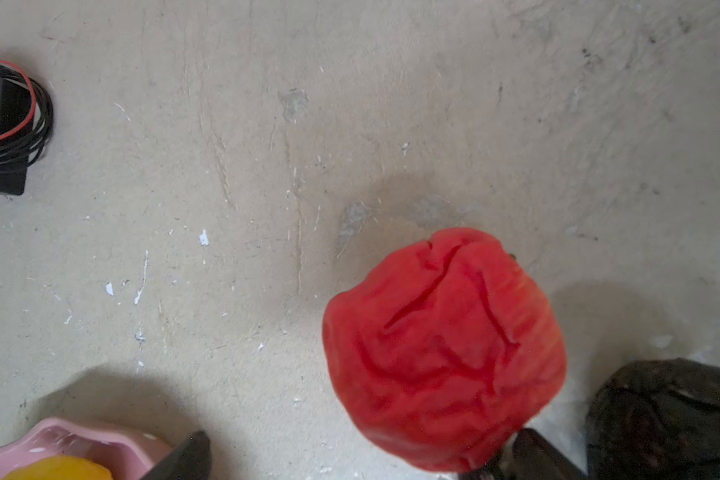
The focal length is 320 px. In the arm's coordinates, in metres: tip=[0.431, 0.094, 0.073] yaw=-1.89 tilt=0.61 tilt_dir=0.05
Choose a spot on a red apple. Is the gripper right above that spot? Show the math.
Red apple: at (442, 349)
Going straight down, the gripper lands at: (360, 451)
Offset right in the image ~ 0.025 m
Offset up in the image ~ 0.030 m
Image right, in the arm's axes = (cos(yaw), sin(yaw)) = (cos(-1.89), sin(-1.89)) = (-0.314, -0.949)
Image up, in the arm's axes = (-sin(yaw), cos(yaw)) = (0.949, -0.314)
Move = offset right * image right + offset up * image up = 0.025 * (-0.314, -0.949) + 0.030 * (0.949, -0.314) = (0.021, -0.033) m
New position = tip + move = (0.431, 0.094) + (0.021, -0.033) = (0.452, 0.061) m
Distance to move = sqrt(0.021**2 + (-0.033)**2) = 0.039 m
Lined up (within 0.02 m)? 0.039 >= 0.02, so no
